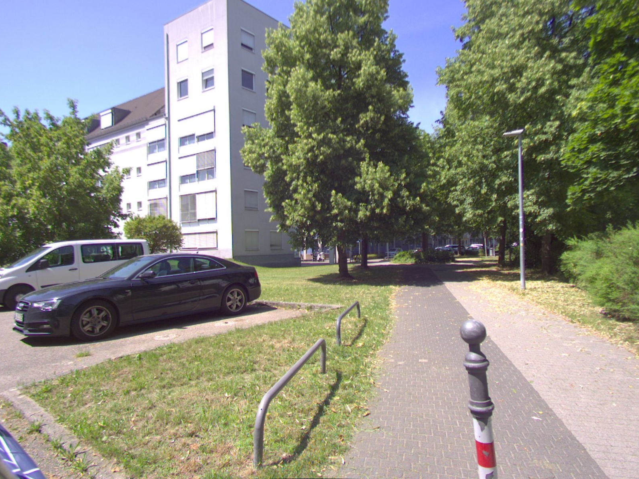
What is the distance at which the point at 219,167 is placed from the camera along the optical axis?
30.1 meters

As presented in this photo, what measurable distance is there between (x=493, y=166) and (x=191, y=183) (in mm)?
24852

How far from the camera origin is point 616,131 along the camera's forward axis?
8.79m

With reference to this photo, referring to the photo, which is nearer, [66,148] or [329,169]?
[329,169]

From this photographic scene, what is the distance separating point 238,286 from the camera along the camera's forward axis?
28.6 feet

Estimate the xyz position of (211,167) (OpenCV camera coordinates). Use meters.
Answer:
(-8.24, -5.37, 30.39)

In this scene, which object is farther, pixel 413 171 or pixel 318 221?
pixel 413 171

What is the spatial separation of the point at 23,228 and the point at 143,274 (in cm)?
1594

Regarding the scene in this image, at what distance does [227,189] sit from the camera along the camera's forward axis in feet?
97.4

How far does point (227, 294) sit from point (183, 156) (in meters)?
26.8

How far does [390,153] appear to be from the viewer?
16115 mm

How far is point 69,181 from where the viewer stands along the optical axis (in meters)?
18.6

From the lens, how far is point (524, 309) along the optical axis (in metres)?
8.49

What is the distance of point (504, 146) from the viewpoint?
14.4 meters

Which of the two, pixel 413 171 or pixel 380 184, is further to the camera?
pixel 413 171

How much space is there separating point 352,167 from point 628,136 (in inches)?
316

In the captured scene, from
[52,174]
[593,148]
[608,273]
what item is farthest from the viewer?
[52,174]

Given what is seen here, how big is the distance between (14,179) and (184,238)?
15.1 meters

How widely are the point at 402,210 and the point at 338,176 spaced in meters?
2.74

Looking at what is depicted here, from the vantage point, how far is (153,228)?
27010mm

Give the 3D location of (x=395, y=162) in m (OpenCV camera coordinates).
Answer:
(3.08, -3.01, 16.07)

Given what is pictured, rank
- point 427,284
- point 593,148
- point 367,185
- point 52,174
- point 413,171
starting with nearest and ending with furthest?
point 593,148 → point 367,185 → point 427,284 → point 413,171 → point 52,174

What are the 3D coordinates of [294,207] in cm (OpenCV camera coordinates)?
(-90, -116, 1472)
